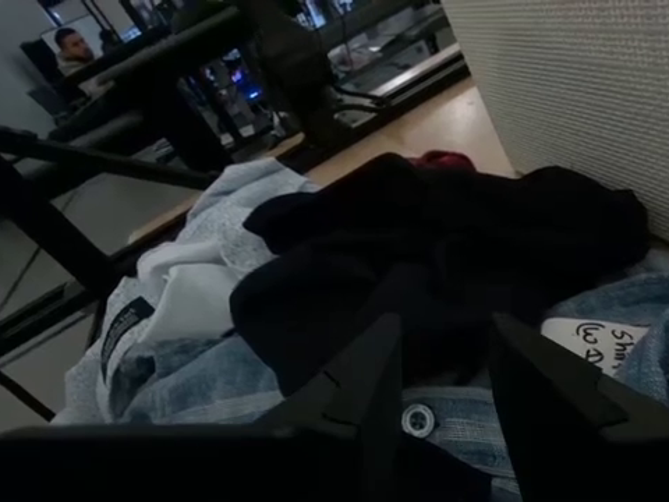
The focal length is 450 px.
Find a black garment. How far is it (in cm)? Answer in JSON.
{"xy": [448, 246], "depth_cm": 20.3}
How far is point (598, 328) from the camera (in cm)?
18.5
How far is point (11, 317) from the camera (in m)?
0.652
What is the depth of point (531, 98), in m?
0.328
